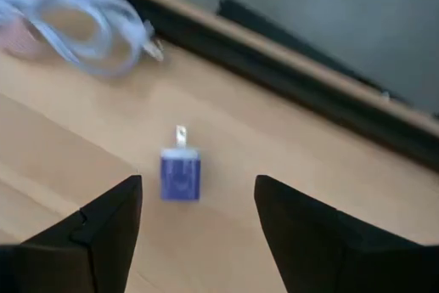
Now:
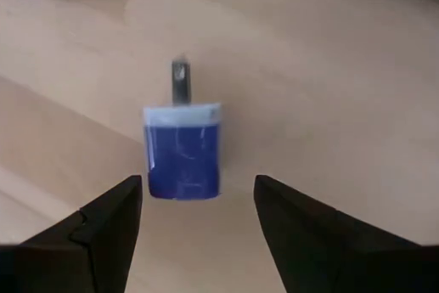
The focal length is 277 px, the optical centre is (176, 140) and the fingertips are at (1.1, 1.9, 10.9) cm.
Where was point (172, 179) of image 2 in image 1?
[173, 188]
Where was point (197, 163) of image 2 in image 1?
[188, 179]
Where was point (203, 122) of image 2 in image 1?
[193, 157]
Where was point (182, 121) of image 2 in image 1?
[182, 156]
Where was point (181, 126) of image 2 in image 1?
[181, 158]
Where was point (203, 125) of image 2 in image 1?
[193, 158]
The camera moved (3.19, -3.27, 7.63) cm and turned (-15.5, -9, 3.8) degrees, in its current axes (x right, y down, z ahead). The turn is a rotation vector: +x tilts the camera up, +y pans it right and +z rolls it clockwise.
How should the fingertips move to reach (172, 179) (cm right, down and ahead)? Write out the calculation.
Same point in image 1: (173, 188)
Lens distortion: small
Corrected for the turn = (173, 188) rotated by (15.5, 9, -3.8) degrees = (218, 111)
Parallax in y = 111 - 179 = -68 px
Pixels from centre = 111 - 140 = -29 px
Depth = (focal length * move down - pixels from centre * move ahead) / parallax = (277 * (-3.27) - (-29) * 7.63) / (-68) = (-905.79 - (-221.27)) / (-68) = -684.52 / (-68) = 10.1 cm
Right of the camera = (x - centre x) * depth / focal length = (172 - 176) * 10.1 / 277 = -0.1 cm
Down from the camera = (y - centre y) * depth / focal length = (179 - 140) * 10.1 / 277 = 1.4 cm
From the fingertips = (right, down, depth) - fingertips = (-0.1, 1.4, 10.1) - (1.1, 1.9, 10.9) = (-1.2, -0.5, -0.8) cm
Is that point where the fingertips would close? yes
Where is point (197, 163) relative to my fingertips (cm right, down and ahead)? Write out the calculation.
Same point in image 1: (188, 179)
Lens distortion: small
Corrected for the turn = (188, 179) rotated by (15.5, 9, -3.8) degrees = (233, 101)
Parallax in y = 101 - 163 = -62 px
Pixels from centre = 101 - 140 = -39 px
Depth = (focal length * move down - pixels from centre * move ahead) / parallax = (277 * (-3.27) - (-39) * 7.63) / (-62) = (-905.79 - (-297.57)) / (-62) = -608.22 / (-62) = 9.8 cm
Right of the camera = (x - centre x) * depth / focal length = (197 - 176) * 9.8 / 277 = 0.7 cm
Down from the camera = (y - centre y) * depth / focal length = (163 - 140) * 9.8 / 277 = 0.8 cm
From the fingertips = (right, down, depth) - fingertips = (0.7, 0.8, 9.8) - (1.1, 1.9, 10.9) = (-0.4, -1.1, -1.1) cm
Is that point where the fingertips would close? maybe
